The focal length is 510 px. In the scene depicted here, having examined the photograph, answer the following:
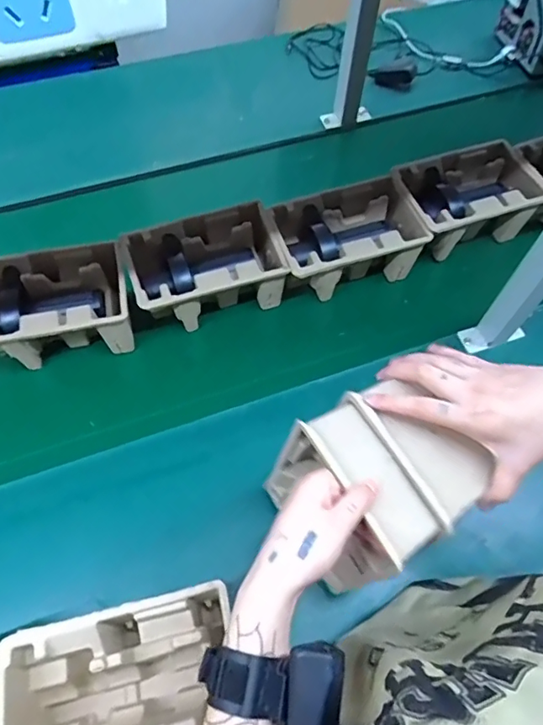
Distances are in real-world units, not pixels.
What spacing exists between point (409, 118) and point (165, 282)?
0.704 metres

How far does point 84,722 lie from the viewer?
1.792ft

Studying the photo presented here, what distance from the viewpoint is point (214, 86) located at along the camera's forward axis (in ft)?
3.557

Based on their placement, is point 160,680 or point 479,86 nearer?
point 160,680

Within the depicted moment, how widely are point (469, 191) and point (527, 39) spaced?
48.6 cm

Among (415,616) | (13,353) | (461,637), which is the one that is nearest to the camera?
(461,637)

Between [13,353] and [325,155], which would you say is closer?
[13,353]

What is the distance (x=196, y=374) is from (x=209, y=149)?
601mm

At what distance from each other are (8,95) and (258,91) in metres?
0.516

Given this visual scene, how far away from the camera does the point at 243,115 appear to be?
1.074m

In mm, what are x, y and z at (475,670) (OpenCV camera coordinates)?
(111, 168, 279)

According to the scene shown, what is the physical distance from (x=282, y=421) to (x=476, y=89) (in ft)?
2.923

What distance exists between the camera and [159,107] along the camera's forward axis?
113.2 centimetres

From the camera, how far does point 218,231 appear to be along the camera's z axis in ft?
2.541

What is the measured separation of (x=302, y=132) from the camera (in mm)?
1055

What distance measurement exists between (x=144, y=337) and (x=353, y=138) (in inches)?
25.75

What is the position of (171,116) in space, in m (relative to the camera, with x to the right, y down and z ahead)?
(-0.220, -0.543, 1.132)

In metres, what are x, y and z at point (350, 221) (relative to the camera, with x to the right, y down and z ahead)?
(0.124, -0.220, 0.803)

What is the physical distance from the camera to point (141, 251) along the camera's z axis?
739 mm

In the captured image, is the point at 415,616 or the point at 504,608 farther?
the point at 415,616

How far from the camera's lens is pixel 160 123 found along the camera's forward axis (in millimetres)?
1141

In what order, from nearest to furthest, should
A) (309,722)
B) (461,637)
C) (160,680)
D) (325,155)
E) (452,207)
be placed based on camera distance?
(309,722), (461,637), (160,680), (452,207), (325,155)

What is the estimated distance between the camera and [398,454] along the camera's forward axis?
428mm
